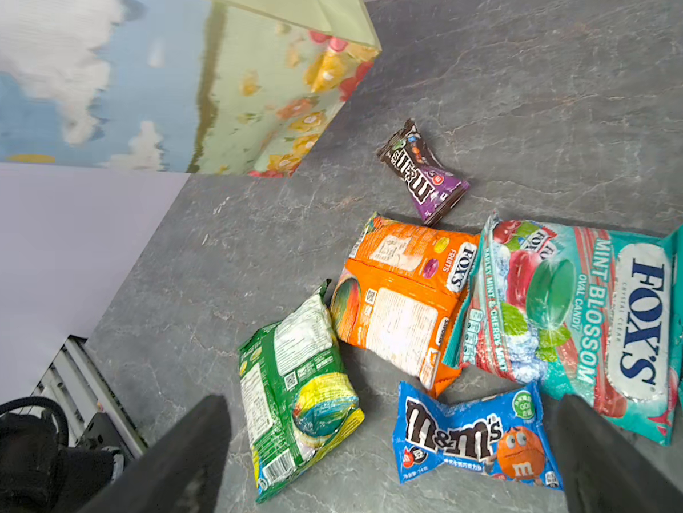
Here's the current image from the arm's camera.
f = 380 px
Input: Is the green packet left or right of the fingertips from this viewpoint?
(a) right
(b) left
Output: b
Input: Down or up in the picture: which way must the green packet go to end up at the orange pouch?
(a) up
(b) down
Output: a
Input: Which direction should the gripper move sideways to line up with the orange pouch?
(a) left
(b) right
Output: b
